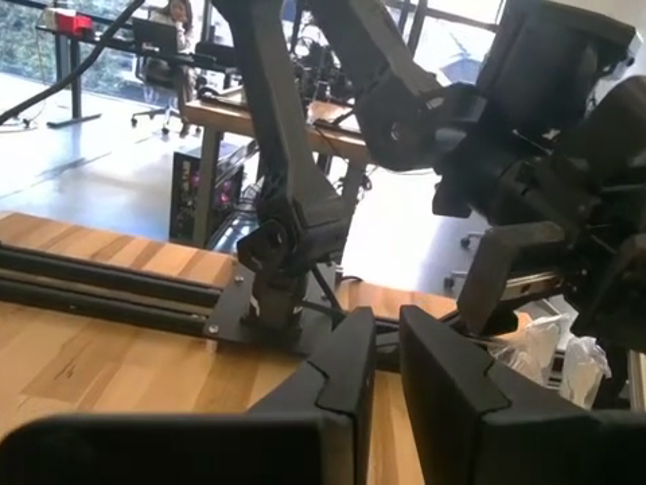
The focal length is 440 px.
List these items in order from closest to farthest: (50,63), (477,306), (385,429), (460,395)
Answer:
(460,395), (477,306), (385,429), (50,63)

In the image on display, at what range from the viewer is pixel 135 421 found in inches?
1.39

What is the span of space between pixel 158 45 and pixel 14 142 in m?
1.313

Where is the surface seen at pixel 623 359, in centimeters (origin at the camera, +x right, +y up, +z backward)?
(30.7, -11.9, -42.2)

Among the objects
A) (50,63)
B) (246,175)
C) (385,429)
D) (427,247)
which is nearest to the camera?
(385,429)

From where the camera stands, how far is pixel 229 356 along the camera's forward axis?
1.434 ft

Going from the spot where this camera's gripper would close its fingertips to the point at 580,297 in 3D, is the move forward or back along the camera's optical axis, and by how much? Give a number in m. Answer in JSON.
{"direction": "forward", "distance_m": 0.096}

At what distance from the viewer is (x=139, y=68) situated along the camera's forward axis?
392.3cm

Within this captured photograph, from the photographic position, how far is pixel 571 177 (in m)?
0.219

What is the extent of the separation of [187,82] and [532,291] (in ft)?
12.675

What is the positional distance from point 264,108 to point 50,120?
4376mm

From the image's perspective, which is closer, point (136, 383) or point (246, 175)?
point (136, 383)

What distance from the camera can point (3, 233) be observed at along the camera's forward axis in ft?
1.846

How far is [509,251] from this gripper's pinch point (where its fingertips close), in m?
0.089

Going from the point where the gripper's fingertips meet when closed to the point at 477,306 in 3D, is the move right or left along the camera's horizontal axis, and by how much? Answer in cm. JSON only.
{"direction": "right", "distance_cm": 5.3}

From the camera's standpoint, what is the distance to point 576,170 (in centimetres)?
21.6

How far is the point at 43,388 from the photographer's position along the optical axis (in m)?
0.364

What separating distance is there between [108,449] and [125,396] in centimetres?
38.2

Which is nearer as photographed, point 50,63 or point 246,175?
point 246,175

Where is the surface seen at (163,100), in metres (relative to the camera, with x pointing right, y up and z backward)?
(-1.517, 1.356, -4.261)

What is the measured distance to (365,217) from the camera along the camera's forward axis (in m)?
3.212

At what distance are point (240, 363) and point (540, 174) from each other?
0.322 meters

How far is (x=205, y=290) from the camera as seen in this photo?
50.1 centimetres

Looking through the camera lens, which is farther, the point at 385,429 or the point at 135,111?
the point at 135,111

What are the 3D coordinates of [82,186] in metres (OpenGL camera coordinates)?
(-1.546, 0.360, -2.900)

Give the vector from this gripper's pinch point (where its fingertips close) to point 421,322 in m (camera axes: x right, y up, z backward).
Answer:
(0.004, 0.003, 0.017)

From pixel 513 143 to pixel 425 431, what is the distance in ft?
0.768
